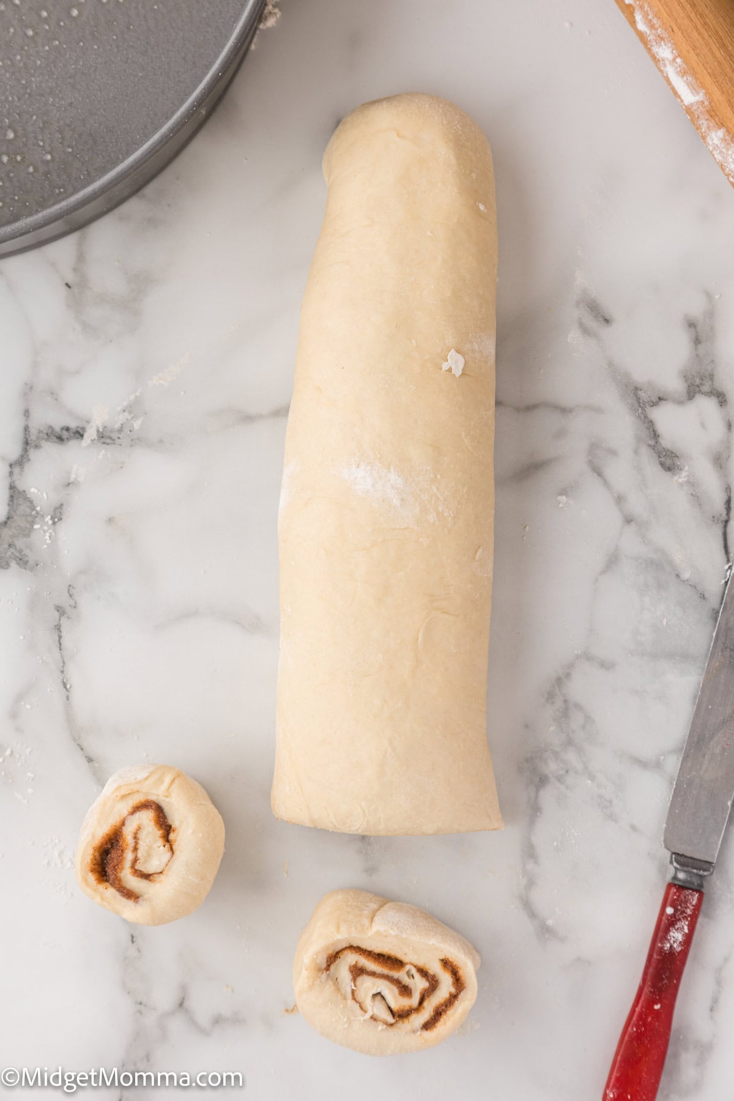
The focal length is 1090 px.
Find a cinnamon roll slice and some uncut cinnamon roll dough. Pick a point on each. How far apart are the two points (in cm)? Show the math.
Cinnamon roll slice: pixel (383, 974), depth ≈ 46.3 cm
Uncut cinnamon roll dough: pixel (393, 485), depth ≈ 43.9 cm
Difference across the image ≈ 20.7 cm
Depth difference = 46.3 - 43.9 = 2.4 cm
Straight-line distance = sqrt(difference across the image^2 + depth difference^2) = sqrt(20.7^2 + 2.4^2) = 20.8 cm
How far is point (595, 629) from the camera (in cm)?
50.0
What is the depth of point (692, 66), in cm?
45.6
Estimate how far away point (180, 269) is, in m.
0.497
